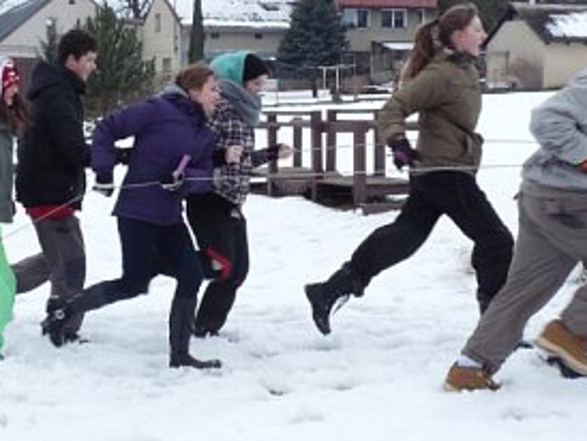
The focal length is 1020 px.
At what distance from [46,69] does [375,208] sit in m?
6.72

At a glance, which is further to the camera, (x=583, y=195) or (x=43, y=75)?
(x=43, y=75)

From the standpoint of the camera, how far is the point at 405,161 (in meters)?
5.34

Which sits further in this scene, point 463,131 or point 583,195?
point 463,131

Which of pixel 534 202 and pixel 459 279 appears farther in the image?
pixel 459 279

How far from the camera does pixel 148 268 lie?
5.60m

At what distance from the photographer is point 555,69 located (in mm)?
45297

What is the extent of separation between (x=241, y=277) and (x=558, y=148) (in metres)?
2.18

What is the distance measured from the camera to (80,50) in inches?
224

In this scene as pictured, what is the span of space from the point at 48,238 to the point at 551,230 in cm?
282

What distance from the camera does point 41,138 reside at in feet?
18.7

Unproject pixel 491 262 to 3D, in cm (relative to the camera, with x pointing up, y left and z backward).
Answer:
(-22, -106, -574)

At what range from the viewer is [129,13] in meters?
67.9

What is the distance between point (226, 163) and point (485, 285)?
62.0 inches

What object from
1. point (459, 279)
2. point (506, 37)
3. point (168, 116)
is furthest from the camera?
point (506, 37)

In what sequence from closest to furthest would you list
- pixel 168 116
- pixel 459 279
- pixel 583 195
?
pixel 583 195 < pixel 168 116 < pixel 459 279

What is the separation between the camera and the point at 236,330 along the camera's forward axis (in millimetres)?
6400

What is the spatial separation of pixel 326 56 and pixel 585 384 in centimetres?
4850

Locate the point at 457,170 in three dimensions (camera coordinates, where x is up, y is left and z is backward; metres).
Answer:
(0.27, -0.86, -5.60)

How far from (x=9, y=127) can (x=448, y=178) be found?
248 centimetres

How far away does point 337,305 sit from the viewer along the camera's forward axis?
20.2 feet

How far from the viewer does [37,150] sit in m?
5.71

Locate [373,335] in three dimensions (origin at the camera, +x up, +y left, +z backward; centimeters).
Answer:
(-68, -47, -620)
